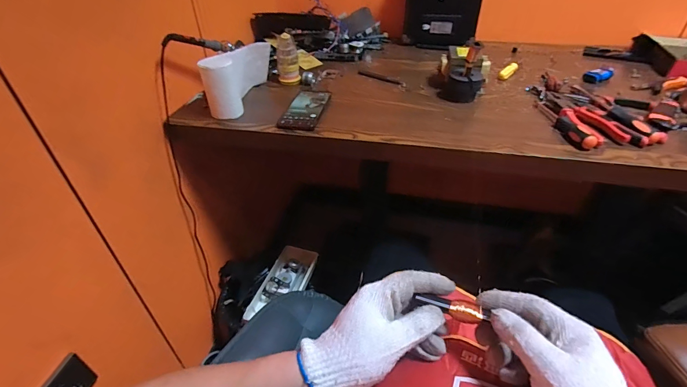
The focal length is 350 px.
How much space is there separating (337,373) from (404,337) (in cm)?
6.9

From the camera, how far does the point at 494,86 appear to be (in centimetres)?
76.5

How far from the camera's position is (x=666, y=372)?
607 millimetres

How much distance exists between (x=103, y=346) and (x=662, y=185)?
1.333 metres

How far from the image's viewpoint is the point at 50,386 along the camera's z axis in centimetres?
53.3

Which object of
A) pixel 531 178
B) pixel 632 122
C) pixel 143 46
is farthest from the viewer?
pixel 531 178

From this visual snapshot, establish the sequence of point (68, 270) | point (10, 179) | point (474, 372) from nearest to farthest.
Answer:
1. point (474, 372)
2. point (10, 179)
3. point (68, 270)

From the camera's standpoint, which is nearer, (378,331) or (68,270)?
(378,331)

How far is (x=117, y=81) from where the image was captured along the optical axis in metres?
0.618

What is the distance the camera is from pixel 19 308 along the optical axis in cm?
49.9

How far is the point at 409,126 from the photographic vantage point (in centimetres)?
66.4

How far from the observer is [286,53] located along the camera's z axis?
75.4 cm

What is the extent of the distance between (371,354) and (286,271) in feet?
2.151

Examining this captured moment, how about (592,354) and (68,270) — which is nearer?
(592,354)

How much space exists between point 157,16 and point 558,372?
79.3 cm

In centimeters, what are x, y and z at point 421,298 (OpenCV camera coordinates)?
(8.1, 10.8, 35.9)

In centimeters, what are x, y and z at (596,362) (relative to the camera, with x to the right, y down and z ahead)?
(19.4, 13.0, 26.7)

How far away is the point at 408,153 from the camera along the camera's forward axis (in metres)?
1.152

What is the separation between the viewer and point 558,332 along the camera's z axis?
29.5 cm

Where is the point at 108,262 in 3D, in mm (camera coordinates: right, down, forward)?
(-392, 115, 580)

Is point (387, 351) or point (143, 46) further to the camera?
point (143, 46)

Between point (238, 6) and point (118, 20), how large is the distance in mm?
334

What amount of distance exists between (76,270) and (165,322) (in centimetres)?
29.6
